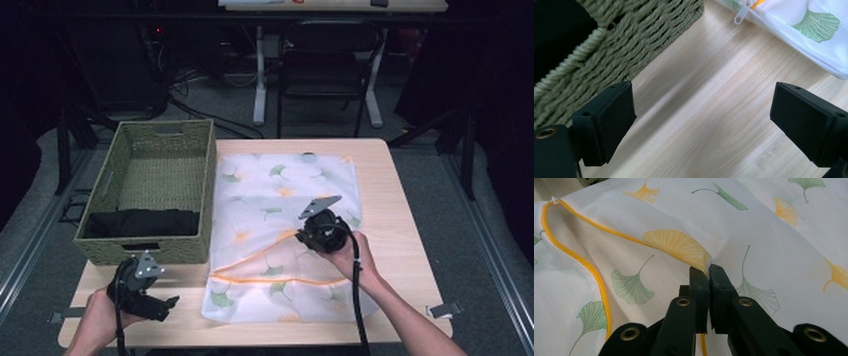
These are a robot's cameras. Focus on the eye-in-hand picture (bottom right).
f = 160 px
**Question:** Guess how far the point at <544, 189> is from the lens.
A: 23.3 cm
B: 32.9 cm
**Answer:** A

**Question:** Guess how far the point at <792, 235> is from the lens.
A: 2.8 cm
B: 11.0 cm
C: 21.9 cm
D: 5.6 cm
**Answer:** C

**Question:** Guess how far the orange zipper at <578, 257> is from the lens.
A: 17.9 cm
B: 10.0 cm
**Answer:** A

